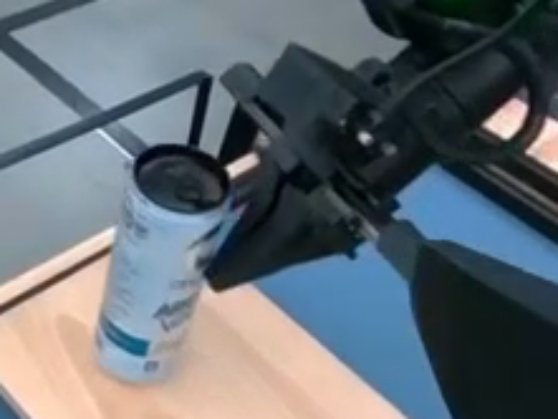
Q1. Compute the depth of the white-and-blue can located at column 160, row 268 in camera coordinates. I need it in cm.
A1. 46.9 cm

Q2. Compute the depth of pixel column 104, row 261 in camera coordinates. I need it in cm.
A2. 59.8 cm

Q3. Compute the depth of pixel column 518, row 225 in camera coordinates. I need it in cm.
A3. 86.4 cm

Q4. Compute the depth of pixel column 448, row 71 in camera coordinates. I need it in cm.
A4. 41.2 cm

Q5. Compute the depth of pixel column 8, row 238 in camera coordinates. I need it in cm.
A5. 159.9 cm

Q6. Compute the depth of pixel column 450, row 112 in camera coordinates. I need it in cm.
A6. 42.2 cm

